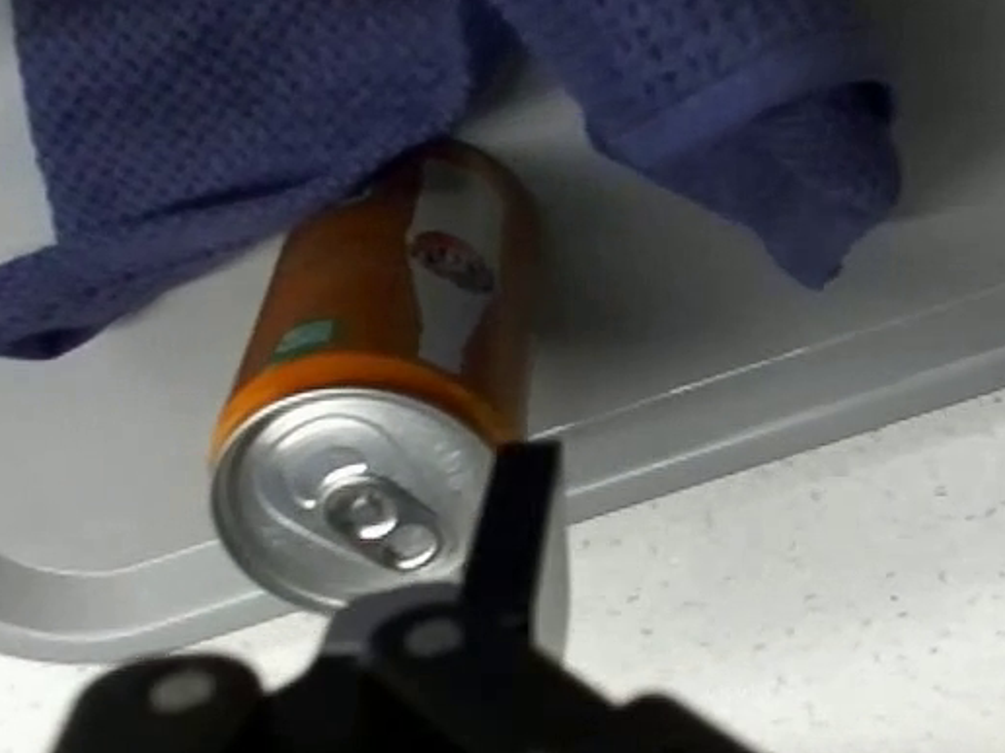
1. 80 millimeters: is the orange can at x=378, y=401 wider than that?
no
